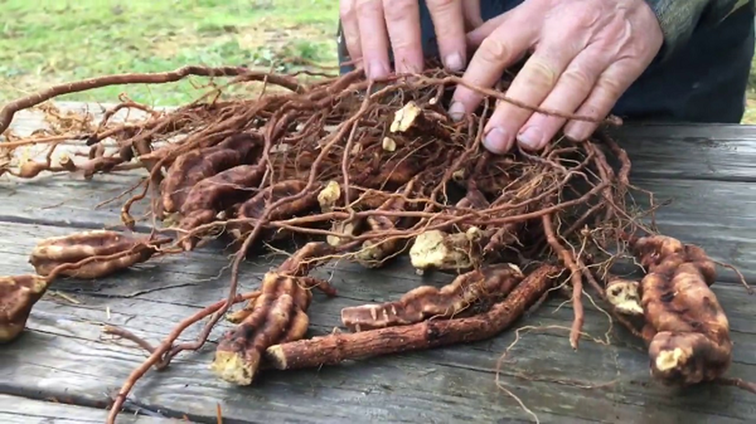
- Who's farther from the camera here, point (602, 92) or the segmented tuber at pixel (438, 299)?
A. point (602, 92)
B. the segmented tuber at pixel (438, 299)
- A
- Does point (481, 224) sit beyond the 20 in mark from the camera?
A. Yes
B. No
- A
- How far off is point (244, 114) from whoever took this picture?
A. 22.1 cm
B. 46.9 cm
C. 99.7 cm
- C
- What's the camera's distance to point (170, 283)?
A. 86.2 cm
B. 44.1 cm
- A
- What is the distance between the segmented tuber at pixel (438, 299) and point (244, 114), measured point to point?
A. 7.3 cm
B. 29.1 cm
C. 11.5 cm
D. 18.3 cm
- B
